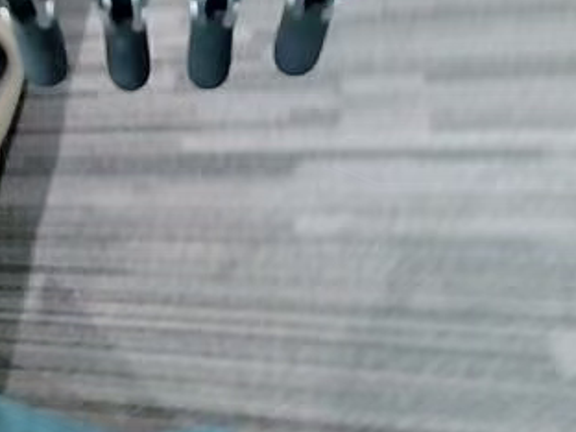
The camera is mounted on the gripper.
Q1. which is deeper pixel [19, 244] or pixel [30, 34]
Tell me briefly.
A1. Farther: pixel [19, 244]

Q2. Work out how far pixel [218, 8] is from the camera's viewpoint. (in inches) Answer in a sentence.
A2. It's 6.3 in away.

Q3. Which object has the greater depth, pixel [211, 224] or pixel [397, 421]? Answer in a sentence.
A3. Pixel [211, 224] is the more distant one.

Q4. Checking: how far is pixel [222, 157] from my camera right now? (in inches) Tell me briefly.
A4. Around 27.4 in.

